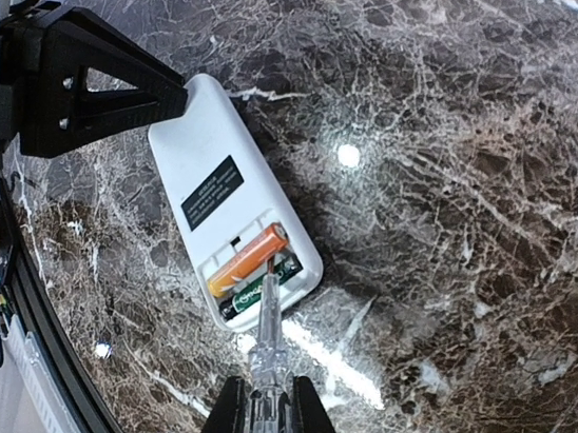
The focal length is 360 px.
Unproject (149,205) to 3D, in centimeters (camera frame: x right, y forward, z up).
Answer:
(-8.6, 21.2, 0.6)

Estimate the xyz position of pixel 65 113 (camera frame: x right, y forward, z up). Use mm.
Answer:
(-103, 140, 48)

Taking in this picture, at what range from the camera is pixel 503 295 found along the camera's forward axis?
11.0 centimetres

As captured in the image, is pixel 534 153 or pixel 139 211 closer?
pixel 534 153

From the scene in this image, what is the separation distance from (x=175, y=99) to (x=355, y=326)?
0.138 metres

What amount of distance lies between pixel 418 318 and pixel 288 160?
0.089 metres

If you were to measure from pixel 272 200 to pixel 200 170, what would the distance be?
0.044 m

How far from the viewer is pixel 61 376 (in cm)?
25.3

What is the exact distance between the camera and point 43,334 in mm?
279

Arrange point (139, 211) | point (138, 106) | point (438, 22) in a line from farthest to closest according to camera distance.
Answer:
1. point (139, 211)
2. point (138, 106)
3. point (438, 22)

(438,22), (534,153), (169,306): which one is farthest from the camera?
(169,306)

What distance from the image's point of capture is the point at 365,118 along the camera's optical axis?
5.79 inches

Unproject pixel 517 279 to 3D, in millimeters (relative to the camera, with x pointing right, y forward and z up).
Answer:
(80, 108, -22)

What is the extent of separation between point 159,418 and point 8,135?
0.175 metres

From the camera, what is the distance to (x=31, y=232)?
32.1 cm

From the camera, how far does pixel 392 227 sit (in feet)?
0.443

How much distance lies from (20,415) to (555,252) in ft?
1.664

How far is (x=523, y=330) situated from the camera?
0.104m

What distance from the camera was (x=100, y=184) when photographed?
0.248 m

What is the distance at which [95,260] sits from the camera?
0.238 meters

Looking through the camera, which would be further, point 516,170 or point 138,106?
point 138,106
